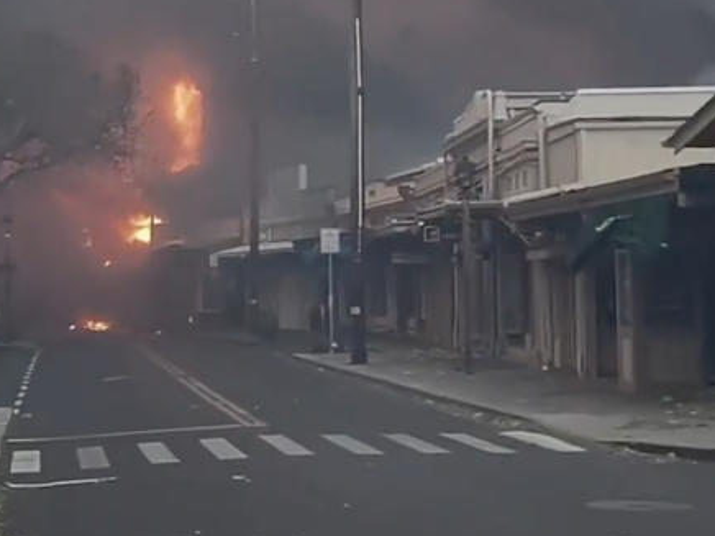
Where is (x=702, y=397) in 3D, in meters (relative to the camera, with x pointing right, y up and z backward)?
(5.17, -1.94, -28.36)

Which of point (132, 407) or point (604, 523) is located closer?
point (604, 523)

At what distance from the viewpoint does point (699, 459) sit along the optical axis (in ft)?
65.8

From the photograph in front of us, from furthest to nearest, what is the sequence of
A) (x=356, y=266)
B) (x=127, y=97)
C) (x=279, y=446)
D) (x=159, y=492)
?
(x=127, y=97), (x=356, y=266), (x=279, y=446), (x=159, y=492)

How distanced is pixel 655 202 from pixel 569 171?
1235 centimetres

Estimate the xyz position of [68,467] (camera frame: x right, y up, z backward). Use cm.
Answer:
(-311, -215, -1987)

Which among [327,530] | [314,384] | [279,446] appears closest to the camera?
[327,530]

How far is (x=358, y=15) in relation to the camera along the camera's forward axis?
43.2m

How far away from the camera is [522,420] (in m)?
26.0

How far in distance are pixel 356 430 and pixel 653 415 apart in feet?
13.5

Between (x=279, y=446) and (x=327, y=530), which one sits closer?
(x=327, y=530)

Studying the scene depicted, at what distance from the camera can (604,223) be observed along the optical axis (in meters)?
30.6

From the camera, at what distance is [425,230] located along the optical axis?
42458 mm

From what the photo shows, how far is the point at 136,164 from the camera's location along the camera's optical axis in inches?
3116

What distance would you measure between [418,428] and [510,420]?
6.45 feet

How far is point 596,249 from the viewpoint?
32.2 metres

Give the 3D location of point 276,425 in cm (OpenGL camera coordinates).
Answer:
(-111, -214, -2535)

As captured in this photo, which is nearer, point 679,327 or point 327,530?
point 327,530

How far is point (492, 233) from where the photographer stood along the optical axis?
42.7 metres

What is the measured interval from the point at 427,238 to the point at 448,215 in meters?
1.18

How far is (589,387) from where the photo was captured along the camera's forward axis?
32245 millimetres

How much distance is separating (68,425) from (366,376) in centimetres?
1347

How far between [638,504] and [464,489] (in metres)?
1.86
